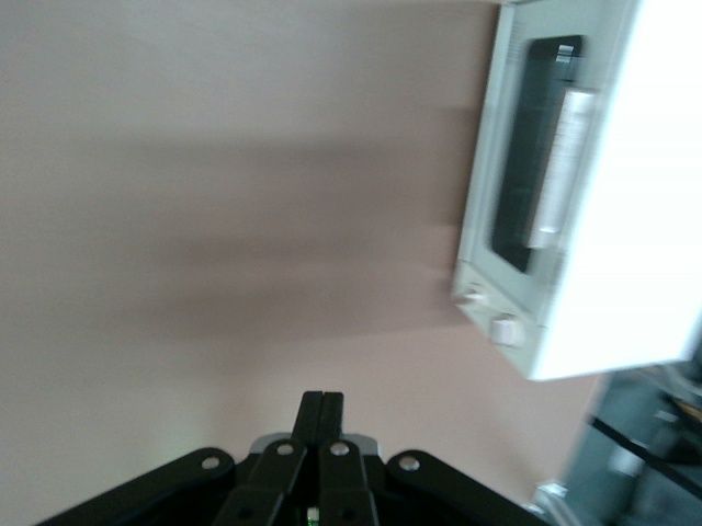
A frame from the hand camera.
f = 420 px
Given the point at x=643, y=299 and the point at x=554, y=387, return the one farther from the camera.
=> Farther: the point at x=554, y=387
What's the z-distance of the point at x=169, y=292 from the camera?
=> Somewhere near 49 cm.
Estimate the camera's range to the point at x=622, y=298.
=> I'd estimate 40 cm.
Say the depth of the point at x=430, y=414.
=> I'd estimate 69 cm.
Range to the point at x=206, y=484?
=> It's about 10 cm away.
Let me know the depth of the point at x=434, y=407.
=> That's 68 cm.
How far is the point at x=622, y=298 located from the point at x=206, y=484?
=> Estimated: 42 cm.
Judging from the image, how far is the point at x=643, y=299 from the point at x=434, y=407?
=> ~37 cm
